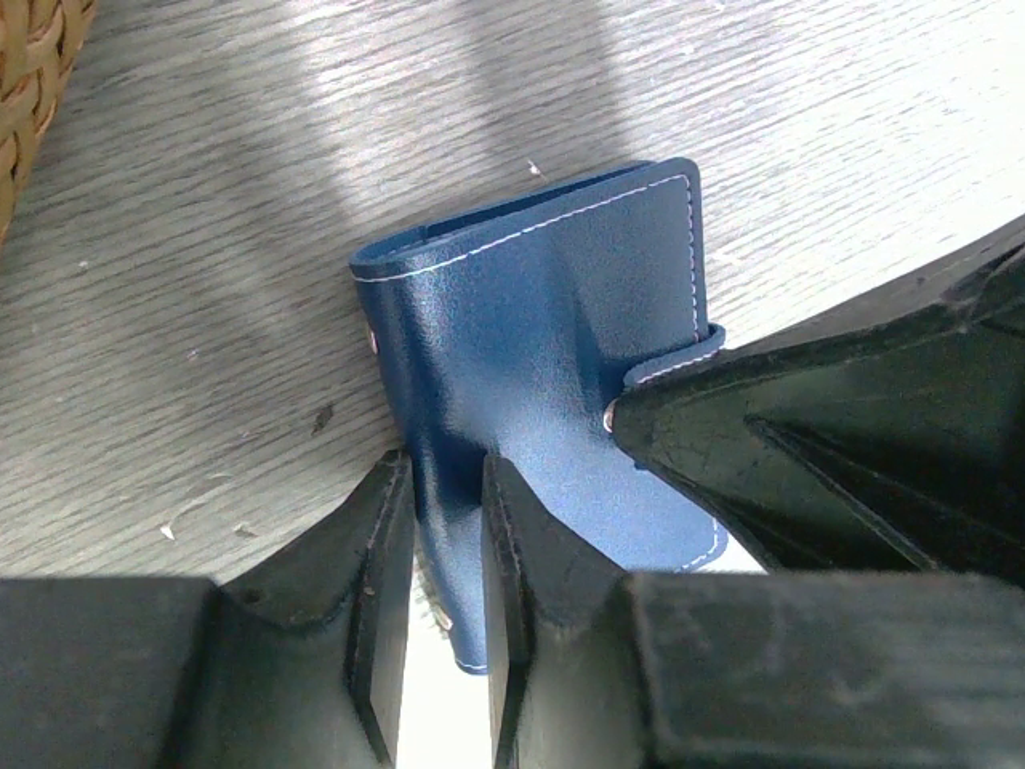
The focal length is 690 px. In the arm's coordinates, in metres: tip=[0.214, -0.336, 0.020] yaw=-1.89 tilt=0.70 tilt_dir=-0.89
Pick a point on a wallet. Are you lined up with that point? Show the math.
Wallet: at (532, 297)
Spot straight below the gripper: (440, 471)
Offset right in the image ≈ 0.015 m
Offset up in the image ≈ 0.039 m
Image right, in the arm's axes = (cos(yaw), sin(yaw)) = (cos(-1.89), sin(-1.89)) = (-0.314, -0.949)
Image up, in the arm's axes = (-sin(yaw), cos(yaw)) = (0.949, -0.314)
Move = offset right × image right + offset up × image up = 0.015 × (-0.314, -0.949) + 0.039 × (0.949, -0.314) = (0.032, -0.026) m
Goal = tip + move = (0.214, -0.336) + (0.032, -0.026) = (0.246, -0.362) m
Length of the move = √(0.032² + (-0.026)²) = 0.041 m
Lined up (within 0.02 m)? 0.041 ≥ 0.02, so no
